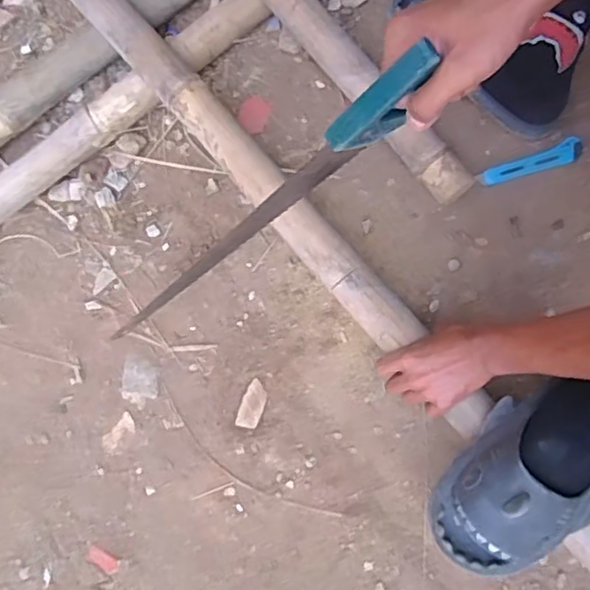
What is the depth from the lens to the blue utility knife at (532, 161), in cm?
84.2
